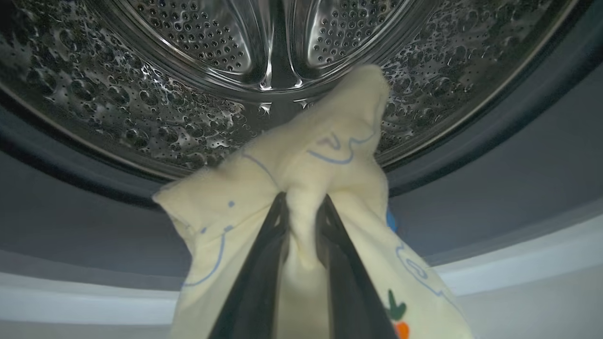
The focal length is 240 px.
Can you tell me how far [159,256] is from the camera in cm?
14.9

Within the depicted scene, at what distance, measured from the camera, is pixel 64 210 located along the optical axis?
11.6cm

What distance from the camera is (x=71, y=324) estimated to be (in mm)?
166

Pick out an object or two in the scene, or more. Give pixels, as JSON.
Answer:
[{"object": "washing machine", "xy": [188, 39]}]

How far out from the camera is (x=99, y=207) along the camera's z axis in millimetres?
131

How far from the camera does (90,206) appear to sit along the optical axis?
5.00 inches

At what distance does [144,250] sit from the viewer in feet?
0.47
